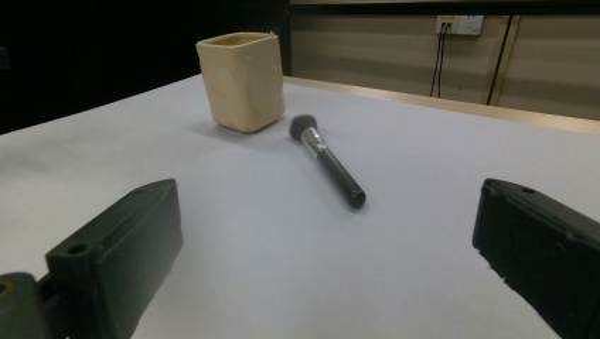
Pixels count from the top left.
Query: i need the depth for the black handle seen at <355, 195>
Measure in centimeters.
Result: 25.2
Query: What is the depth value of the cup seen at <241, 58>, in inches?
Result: 13.5
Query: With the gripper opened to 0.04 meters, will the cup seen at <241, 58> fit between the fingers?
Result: nope
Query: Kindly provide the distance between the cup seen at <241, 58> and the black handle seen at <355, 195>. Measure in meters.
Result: 0.204
